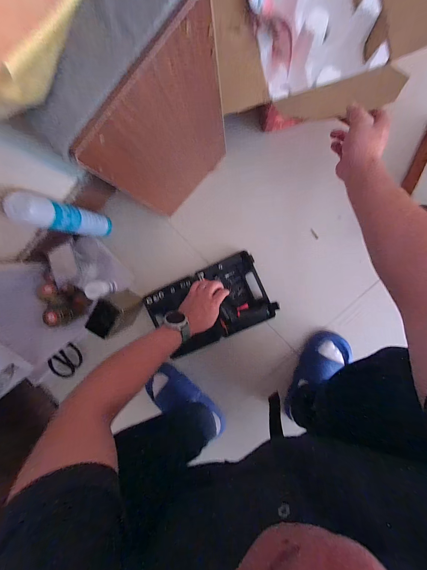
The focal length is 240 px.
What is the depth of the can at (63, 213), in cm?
57.8
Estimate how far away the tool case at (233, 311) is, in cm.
69.5
